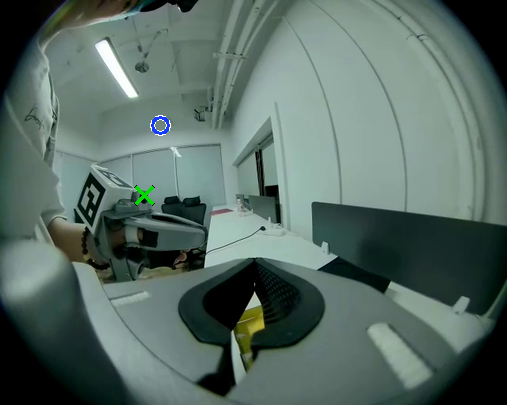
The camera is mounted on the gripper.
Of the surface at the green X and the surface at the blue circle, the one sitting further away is the surface at the blue circle.
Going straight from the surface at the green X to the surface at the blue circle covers 376 centimetres.
